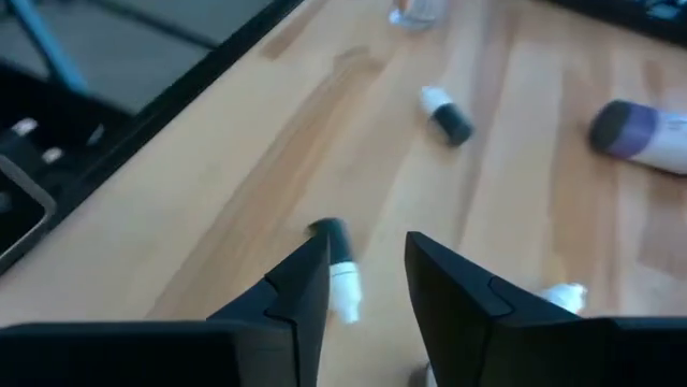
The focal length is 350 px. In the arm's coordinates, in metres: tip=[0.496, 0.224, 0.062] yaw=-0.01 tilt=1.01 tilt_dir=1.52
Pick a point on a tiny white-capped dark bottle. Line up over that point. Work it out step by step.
Tiny white-capped dark bottle: at (340, 269)
Where the gripper would land: (357, 309)
Error right in the picture ≈ -0.007 m
Error up in the picture ≈ 0.015 m
Picture right, in the arm's axes = (cos(yaw), sin(yaw)) = (cos(-0.01), sin(-0.01)) = (1.000, -0.010)
Picture up, in the arm's axes = (-sin(yaw), cos(yaw)) = (0.010, 1.000)
Move = error right × picture right + error up × picture up = -0.007 × (1.000, -0.010) + 0.015 × (0.010, 1.000) = (-0.007, 0.015) m
Target = tip + move = (0.496, 0.224) + (-0.007, 0.015) = (0.489, 0.239) m
Length of the move = √((-0.007)² + 0.015²) = 0.017 m
Already lined up (within 0.02 m)? 0.017 < 0.02, so yes
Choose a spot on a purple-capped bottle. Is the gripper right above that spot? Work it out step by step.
Purple-capped bottle: at (643, 134)
Where the gripper would land: (357, 309)
Error right in the picture ≈ 0.185 m
Error up in the picture ≈ 0.111 m
Picture right, in the arm's axes = (cos(yaw), sin(yaw)) = (cos(-0.01), sin(-0.01)) = (1.000, -0.010)
Picture up, in the arm's axes = (-sin(yaw), cos(yaw)) = (0.010, 1.000)
Move = error right × picture right + error up × picture up = 0.185 × (1.000, -0.010) + 0.111 × (0.010, 1.000) = (0.186, 0.109) m
Target = tip + move = (0.496, 0.224) + (0.186, 0.109) = (0.682, 0.333) m
Length of the move = √(0.186² + 0.109²) = 0.216 m
Lined up (within 0.02 m)? 0.216 ≥ 0.02, so no
